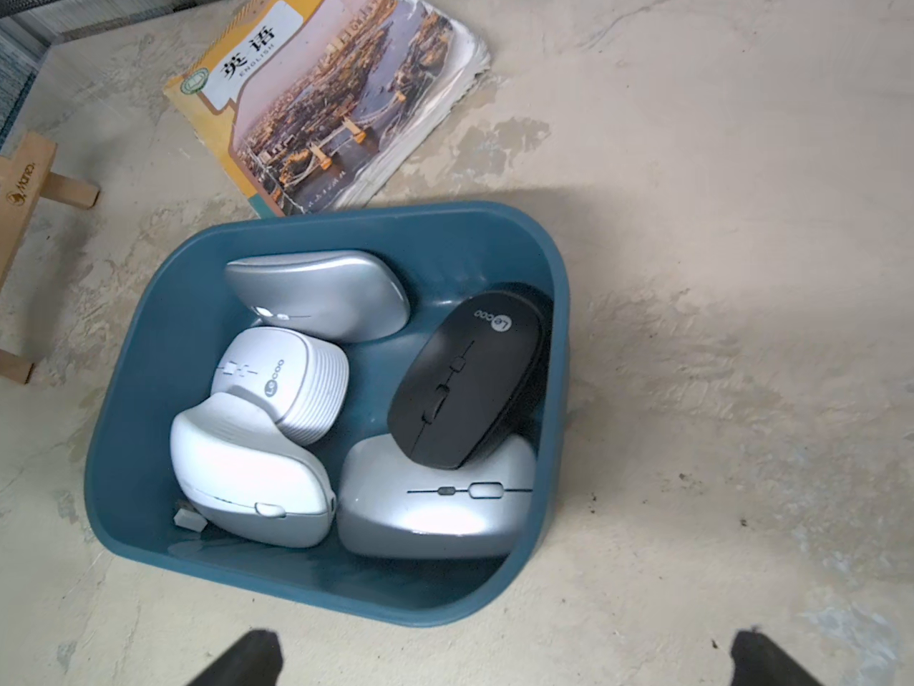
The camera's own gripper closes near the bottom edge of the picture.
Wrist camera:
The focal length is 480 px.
What advance is still needed to bring the fingertips level with the silver mouse at (x=414, y=510)? Use centimetres. 11.5 cm in the pointing direction.
What is the current distance between the fingertips and the white mouse at (x=256, y=484)? Use centimetres. Distance is 19.2 cm.
Within 4 cm, is the end effector aimed at the silver mouse at (x=414, y=510)? Answer yes or no. no
